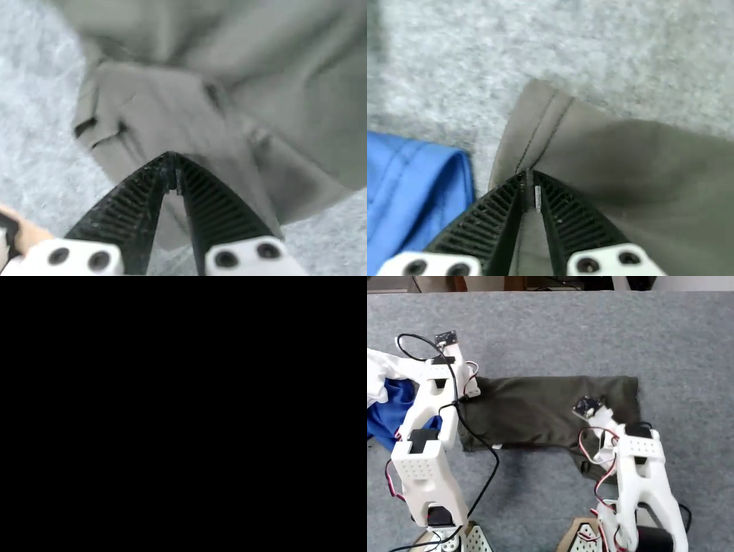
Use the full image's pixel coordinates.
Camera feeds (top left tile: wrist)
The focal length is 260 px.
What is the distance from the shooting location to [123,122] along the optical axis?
12.8 centimetres

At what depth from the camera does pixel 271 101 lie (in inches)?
4.83

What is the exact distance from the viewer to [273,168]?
13.6cm

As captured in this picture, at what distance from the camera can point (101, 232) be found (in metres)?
0.086

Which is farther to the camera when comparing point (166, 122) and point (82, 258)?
point (166, 122)

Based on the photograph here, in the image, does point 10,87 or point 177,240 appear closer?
point 10,87

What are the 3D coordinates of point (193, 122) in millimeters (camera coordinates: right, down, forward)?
(6, -6, 127)

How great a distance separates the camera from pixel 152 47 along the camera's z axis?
0.112 metres

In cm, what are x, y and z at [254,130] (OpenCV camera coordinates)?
(3.7, -0.2, 12.9)

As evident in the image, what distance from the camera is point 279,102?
0.123 meters

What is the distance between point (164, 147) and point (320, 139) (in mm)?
78

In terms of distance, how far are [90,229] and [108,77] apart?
64 millimetres

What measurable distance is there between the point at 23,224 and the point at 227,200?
133 mm

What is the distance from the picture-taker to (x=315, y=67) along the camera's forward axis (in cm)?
11.6

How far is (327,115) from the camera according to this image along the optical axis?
12.6 cm

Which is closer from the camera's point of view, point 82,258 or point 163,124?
point 82,258

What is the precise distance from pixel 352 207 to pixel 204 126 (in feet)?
0.340
